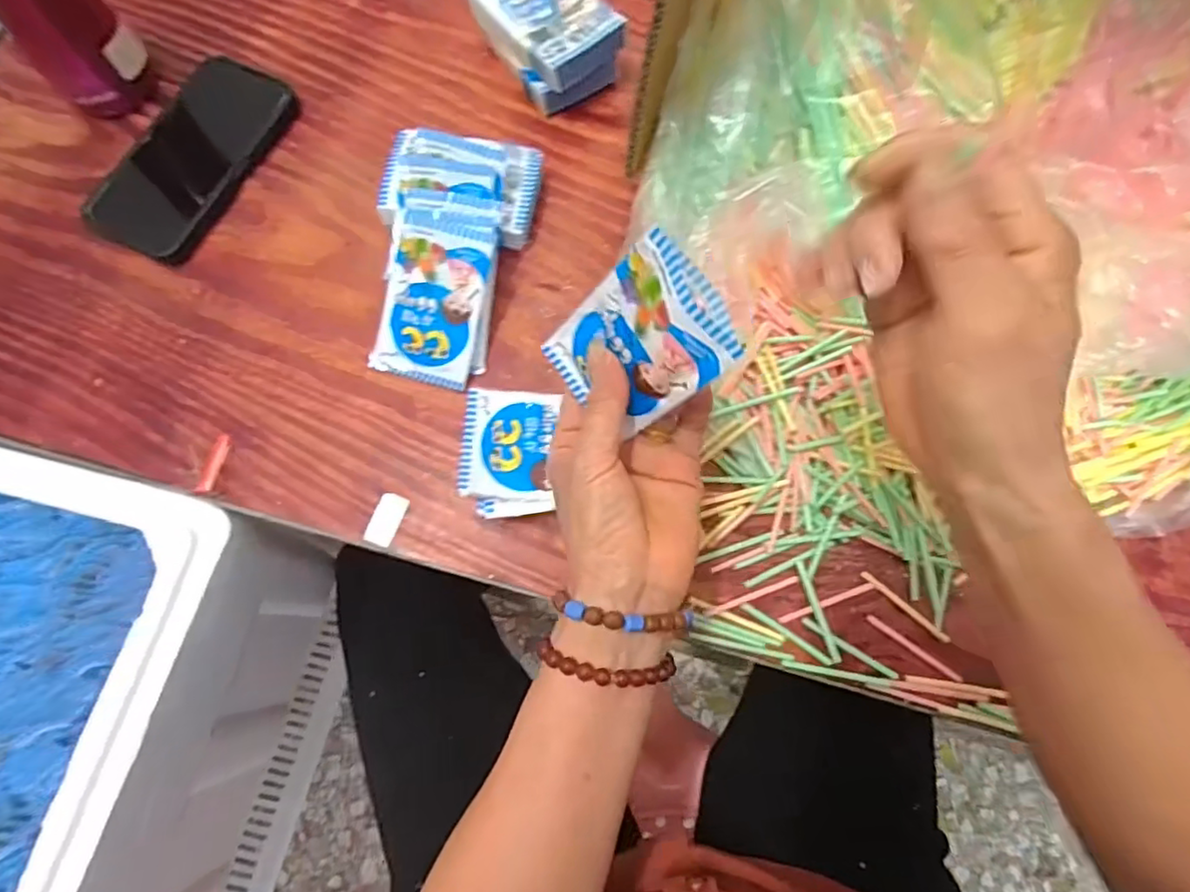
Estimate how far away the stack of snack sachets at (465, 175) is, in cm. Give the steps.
Edge pixels: (383, 171), (537, 201)
True size ≈ 11.1 cm
Size in the image = √((537 - 383)² + (201 - 171)²) = 157 px
Focal length ≈ 620 px
Depth = focal length · true size / size in the image = 620 · 11.1 / 157 = 43.8 cm
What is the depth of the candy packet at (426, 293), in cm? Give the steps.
Edge pixels: (460, 196), (426, 383)
True size ≈ 12.6 cm
Size in the image = √((460 - 426)² + (383 - 196)²) = 190 px
Depth = focal length · true size / size in the image = 620 · 12.6 / 190 = 41.1 cm
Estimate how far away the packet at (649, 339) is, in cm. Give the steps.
Edge pixels: (578, 401), (708, 281)
True size ≈ 8.2 cm
Size in the image = √((708 - 578)² + (401 - 281)²) = 177 px
Depth = focal length · true size / size in the image = 620 · 8.2 / 177 = 28.7 cm
